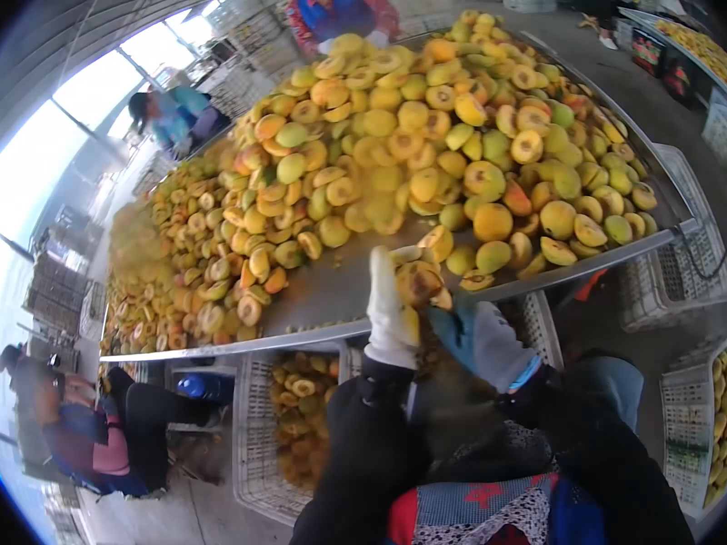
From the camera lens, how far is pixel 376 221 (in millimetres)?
520

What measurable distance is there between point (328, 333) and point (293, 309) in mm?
166

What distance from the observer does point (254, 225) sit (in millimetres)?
578

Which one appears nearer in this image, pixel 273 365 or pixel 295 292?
pixel 295 292

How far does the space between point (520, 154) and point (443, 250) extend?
0.221 meters

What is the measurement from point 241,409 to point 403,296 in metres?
0.654

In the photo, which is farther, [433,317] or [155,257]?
[155,257]

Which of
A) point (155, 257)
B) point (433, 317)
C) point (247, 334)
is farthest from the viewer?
point (155, 257)

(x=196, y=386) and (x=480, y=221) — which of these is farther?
(x=196, y=386)

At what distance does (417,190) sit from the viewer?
18.39 inches

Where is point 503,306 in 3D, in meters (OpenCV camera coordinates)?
(0.409, 0.099, 0.739)

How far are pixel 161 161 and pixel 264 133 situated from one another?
1.805 metres

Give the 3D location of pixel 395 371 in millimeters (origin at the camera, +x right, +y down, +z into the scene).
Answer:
(37, 116, 309)

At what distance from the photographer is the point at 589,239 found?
0.311 metres

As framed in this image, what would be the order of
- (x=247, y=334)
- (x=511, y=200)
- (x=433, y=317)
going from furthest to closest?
(x=247, y=334) > (x=511, y=200) > (x=433, y=317)

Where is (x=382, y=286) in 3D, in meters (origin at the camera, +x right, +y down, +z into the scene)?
(0.021, 0.015, 0.309)

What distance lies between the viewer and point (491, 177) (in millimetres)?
382

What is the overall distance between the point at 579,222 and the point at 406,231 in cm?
32.5

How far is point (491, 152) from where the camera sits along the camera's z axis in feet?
1.365

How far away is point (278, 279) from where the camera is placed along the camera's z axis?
57.5 cm

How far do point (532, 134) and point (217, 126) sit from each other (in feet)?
5.597

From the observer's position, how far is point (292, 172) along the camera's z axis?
1.654 ft

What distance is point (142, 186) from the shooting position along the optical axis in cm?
151.5
